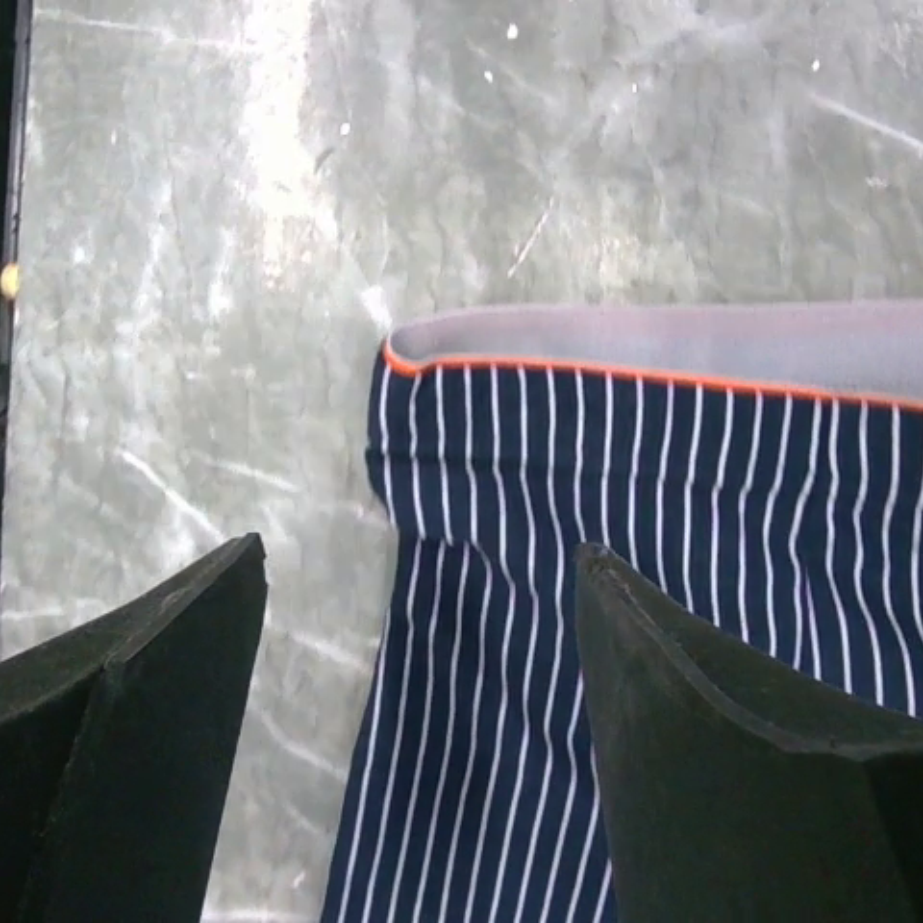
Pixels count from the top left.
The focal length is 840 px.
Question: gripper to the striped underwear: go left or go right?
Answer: right

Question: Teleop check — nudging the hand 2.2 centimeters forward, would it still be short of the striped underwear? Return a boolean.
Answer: true

